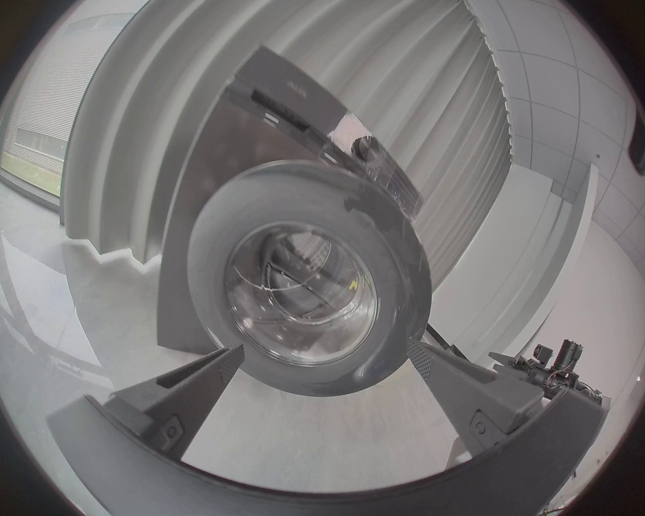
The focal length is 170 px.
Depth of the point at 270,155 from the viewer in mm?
286mm
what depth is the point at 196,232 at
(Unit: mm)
287mm
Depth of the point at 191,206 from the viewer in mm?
276mm
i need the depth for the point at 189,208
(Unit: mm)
276mm
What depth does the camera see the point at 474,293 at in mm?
1905mm
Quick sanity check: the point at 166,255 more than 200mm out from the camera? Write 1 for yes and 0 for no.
1
